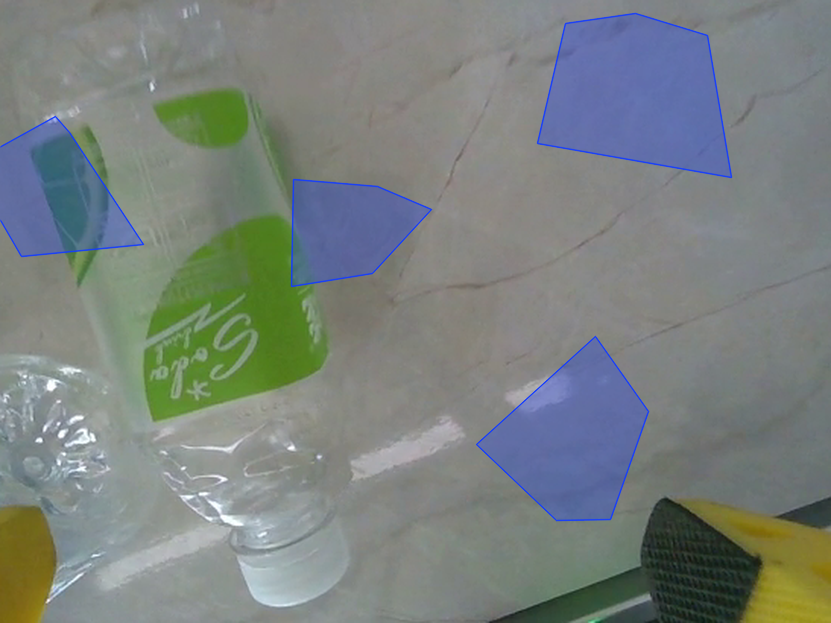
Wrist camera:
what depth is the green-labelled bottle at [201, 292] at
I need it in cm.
About 13.7 centimeters.

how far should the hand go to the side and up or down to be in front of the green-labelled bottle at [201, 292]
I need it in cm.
3.3 centimeters left, 1.5 centimeters up.

